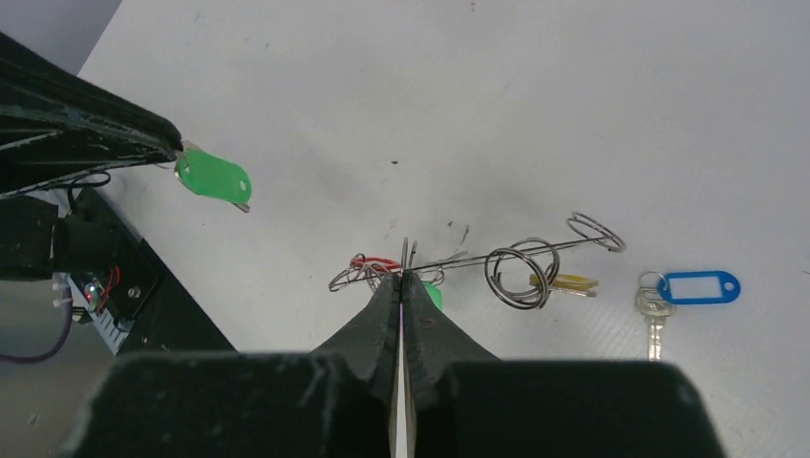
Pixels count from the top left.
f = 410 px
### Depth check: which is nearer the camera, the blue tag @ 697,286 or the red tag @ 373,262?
The blue tag

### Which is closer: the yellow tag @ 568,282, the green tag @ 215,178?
The green tag

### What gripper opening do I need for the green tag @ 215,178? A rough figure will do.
Roughly 2 centimeters

